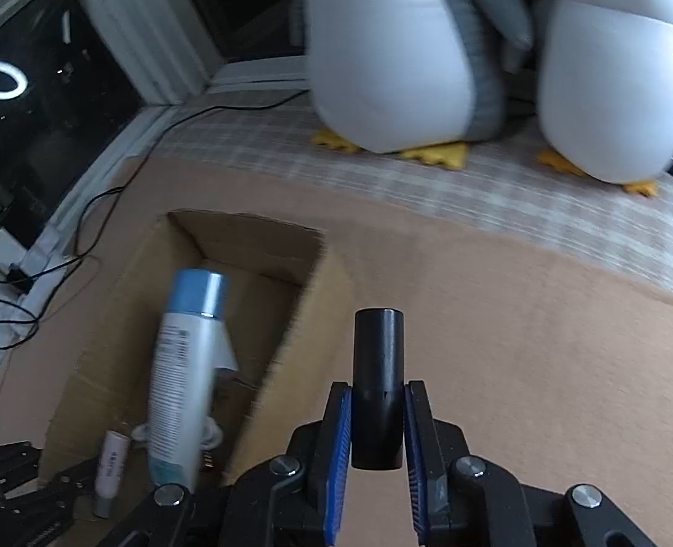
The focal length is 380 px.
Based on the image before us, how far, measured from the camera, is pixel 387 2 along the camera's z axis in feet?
0.692

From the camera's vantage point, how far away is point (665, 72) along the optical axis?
146 millimetres

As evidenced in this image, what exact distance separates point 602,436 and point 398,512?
0.413ft

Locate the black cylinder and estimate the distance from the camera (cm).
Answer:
(378,385), 11.4 cm

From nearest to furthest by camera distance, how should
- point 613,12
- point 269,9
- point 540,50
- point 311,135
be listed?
1. point 613,12
2. point 540,50
3. point 311,135
4. point 269,9

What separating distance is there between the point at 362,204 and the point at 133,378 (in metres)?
0.242

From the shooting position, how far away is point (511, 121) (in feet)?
1.027

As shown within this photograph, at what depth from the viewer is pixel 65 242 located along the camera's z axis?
460 mm

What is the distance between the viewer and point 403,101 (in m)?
0.262

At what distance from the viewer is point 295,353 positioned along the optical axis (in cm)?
18.9

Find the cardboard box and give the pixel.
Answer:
[276, 361]

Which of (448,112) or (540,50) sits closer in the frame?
(540,50)

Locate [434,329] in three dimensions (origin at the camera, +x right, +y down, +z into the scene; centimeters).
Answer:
(6.2, 3.5, 23.1)

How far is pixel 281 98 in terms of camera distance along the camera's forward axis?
45.4 centimetres

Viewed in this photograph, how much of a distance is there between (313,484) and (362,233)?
23.1 centimetres

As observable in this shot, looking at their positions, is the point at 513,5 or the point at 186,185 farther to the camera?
the point at 186,185

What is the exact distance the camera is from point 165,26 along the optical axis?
0.451 m

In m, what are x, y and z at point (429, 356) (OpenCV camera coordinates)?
(0.056, 0.051, 0.223)

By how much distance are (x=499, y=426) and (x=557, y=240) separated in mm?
138

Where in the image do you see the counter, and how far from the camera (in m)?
[559,335], 0.201 m
